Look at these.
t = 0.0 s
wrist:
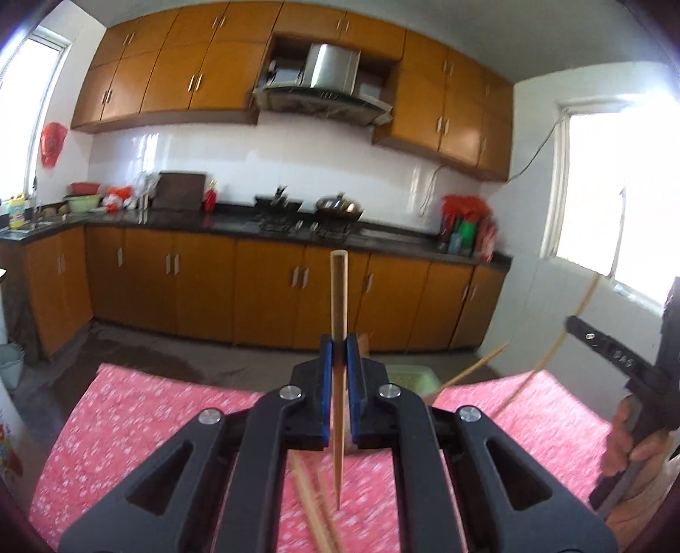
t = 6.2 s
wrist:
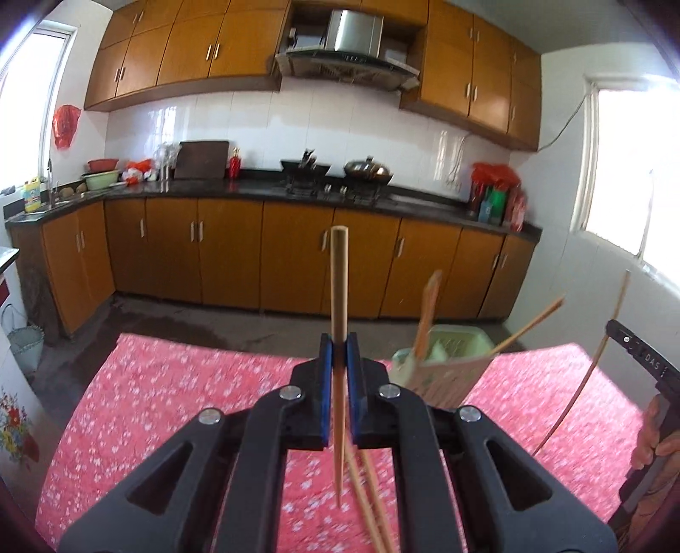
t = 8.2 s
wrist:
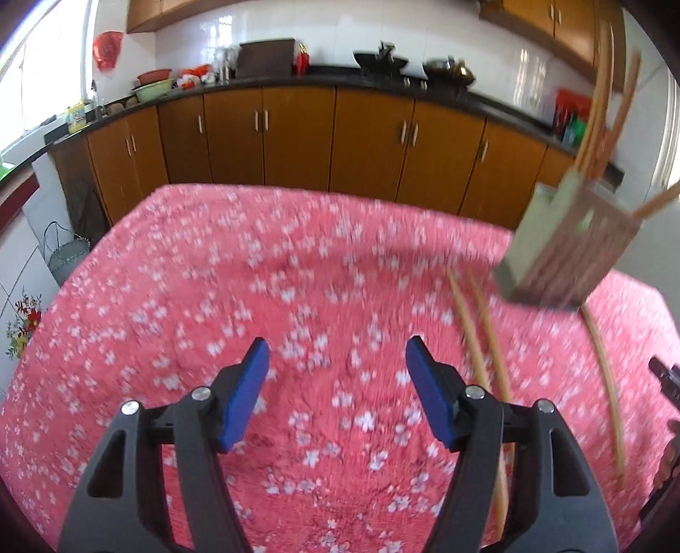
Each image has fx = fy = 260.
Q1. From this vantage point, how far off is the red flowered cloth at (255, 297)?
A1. Somewhere near 0.20 metres.

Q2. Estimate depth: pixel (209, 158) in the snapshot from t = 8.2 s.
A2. Roughly 1.32 metres.

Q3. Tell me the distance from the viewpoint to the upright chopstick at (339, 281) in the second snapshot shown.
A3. 0.10 metres.

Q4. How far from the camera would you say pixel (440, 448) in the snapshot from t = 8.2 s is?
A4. Close to 0.13 metres.

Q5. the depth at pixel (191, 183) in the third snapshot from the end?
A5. 1.60 metres.

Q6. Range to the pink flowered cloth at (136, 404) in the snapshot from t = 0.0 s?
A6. Roughly 0.31 metres.

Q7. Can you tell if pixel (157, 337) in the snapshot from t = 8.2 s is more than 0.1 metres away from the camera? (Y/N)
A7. Y

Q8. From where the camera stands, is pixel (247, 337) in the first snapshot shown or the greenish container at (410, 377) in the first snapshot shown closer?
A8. It looks like the greenish container at (410, 377) in the first snapshot shown is nearer.

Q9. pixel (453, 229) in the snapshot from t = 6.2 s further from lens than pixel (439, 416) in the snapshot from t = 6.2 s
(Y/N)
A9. Y

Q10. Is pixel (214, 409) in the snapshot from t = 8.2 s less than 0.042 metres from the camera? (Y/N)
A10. N

